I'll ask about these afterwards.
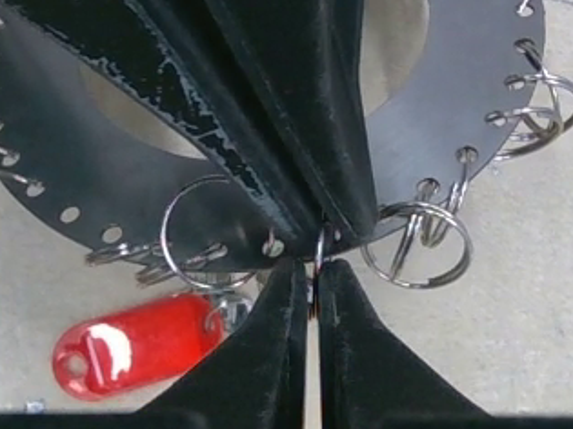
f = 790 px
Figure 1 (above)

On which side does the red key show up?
left
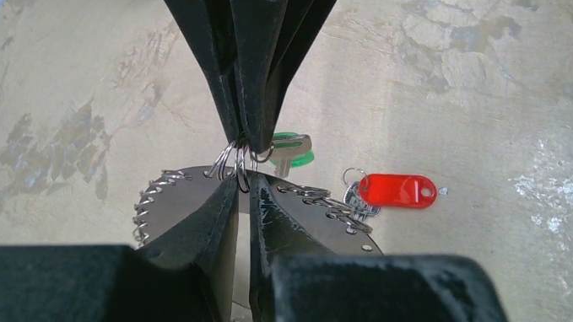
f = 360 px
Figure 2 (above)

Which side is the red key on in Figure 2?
right
